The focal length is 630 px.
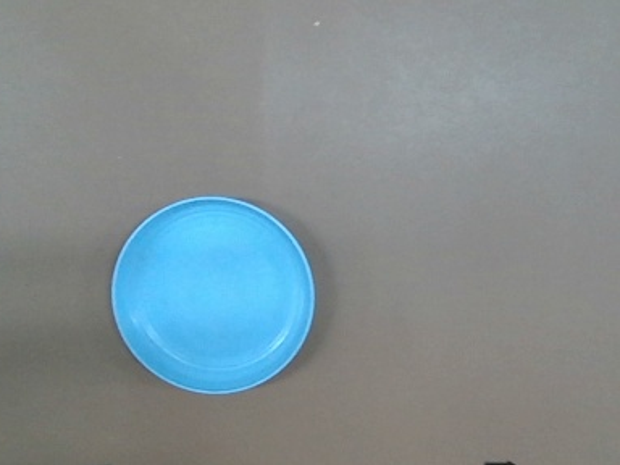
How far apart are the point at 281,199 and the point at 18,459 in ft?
1.29

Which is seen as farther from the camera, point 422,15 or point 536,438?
point 536,438

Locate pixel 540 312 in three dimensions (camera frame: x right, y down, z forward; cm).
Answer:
(23.8, 8.3, 63.1)

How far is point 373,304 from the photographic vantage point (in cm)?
63.5

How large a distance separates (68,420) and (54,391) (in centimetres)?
3.4

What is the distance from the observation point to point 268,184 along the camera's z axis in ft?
2.05

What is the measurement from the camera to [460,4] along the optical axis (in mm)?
598

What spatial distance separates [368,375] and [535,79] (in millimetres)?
340

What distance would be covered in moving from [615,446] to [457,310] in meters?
0.23

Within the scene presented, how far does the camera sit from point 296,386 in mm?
647

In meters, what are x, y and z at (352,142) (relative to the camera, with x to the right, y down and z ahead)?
(0.043, -0.088, 0.617)

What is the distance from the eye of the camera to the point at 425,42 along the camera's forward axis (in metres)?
0.60

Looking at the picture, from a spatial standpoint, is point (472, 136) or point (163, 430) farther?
point (163, 430)

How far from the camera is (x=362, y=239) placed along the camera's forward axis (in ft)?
2.06

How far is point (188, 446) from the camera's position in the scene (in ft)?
2.16

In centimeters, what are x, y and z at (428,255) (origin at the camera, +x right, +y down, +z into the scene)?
(12.0, 2.4, 62.8)

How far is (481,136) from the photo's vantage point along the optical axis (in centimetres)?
61.2

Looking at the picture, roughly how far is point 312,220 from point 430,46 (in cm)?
20.5

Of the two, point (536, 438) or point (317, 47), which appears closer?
point (317, 47)

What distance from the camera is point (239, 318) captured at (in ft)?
2.07

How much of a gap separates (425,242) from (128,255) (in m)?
0.29
